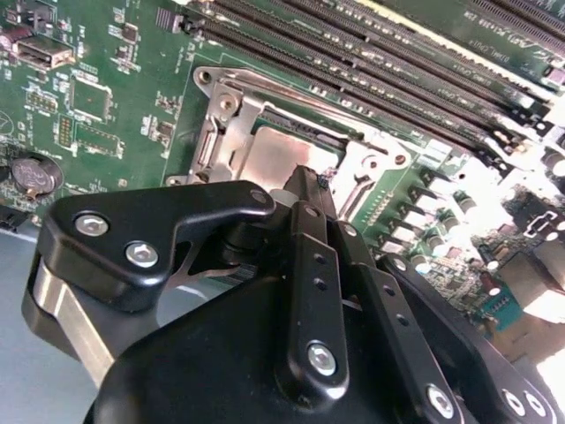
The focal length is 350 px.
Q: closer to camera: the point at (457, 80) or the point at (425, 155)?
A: point at (457, 80)
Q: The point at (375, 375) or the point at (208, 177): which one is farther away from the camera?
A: point at (208, 177)
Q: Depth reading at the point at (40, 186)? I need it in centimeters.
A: 17.4
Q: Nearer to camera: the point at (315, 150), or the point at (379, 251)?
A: point at (315, 150)
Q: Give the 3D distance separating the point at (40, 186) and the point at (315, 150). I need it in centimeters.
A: 13.9
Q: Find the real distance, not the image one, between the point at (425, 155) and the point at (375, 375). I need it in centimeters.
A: 11.6
